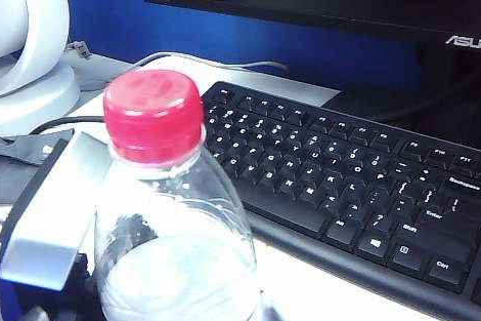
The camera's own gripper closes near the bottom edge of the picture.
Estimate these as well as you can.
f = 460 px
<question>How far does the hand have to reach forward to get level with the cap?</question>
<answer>2.9 in</answer>
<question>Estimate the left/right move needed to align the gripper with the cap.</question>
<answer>left 0.3 in</answer>
